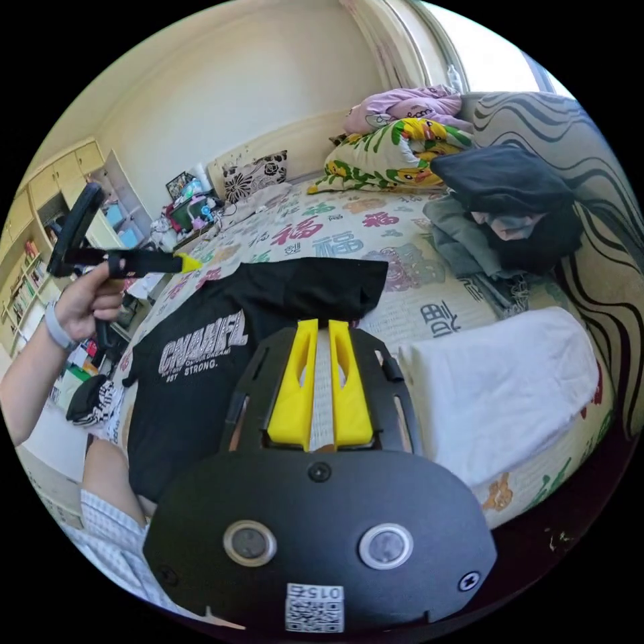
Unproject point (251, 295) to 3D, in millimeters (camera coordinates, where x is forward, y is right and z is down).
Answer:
(447, -181, -78)

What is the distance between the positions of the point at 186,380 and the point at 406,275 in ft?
1.806

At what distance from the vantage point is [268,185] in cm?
133.6

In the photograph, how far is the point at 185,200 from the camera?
51.55 inches

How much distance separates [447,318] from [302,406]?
0.316 meters

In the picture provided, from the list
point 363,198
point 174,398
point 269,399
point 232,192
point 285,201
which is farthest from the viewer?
point 232,192

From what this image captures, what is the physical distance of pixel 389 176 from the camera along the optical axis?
648 millimetres

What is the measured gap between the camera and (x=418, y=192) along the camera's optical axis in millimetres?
672

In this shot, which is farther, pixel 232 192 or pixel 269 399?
pixel 232 192

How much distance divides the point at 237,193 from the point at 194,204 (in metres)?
0.430

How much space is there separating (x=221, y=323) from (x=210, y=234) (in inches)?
49.17

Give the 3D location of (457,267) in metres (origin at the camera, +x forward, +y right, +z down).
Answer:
(0.314, 0.271, -0.120)

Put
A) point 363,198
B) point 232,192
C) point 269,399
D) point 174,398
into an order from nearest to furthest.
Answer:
point 269,399 → point 174,398 → point 363,198 → point 232,192

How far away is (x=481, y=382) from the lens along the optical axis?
139 mm

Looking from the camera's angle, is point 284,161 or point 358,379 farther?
point 284,161

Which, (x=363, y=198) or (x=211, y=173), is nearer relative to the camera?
(x=363, y=198)

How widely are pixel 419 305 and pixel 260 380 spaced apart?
318 mm

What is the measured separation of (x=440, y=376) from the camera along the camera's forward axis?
0.518ft

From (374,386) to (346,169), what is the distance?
1.201 m

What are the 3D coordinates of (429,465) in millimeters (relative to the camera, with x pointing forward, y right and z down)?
(44, 33, 43)

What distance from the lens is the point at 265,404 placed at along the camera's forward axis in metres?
0.068

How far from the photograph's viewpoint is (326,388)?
0.893 ft

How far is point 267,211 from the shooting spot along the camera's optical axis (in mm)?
1084
